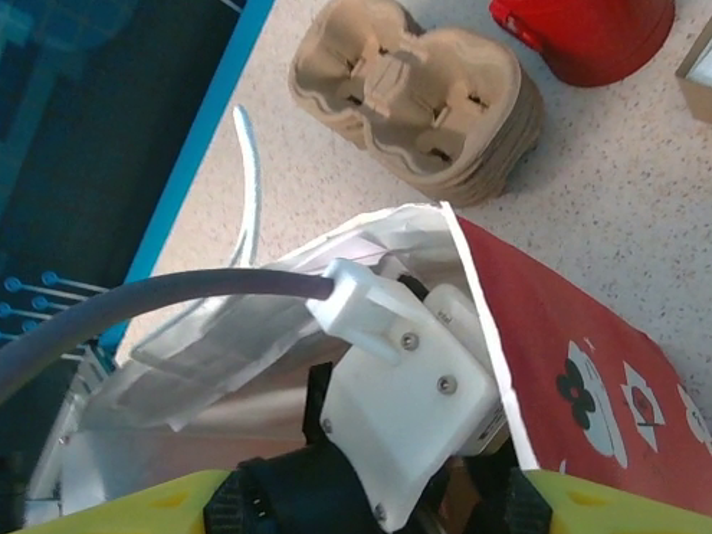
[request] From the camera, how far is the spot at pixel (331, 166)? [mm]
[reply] 572
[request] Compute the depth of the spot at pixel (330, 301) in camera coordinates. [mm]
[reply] 172
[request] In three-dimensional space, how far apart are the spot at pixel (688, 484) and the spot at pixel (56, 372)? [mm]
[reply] 815
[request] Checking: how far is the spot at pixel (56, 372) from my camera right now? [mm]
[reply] 806
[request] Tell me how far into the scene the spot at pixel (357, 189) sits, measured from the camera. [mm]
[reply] 542
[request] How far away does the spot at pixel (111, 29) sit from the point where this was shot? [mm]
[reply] 681
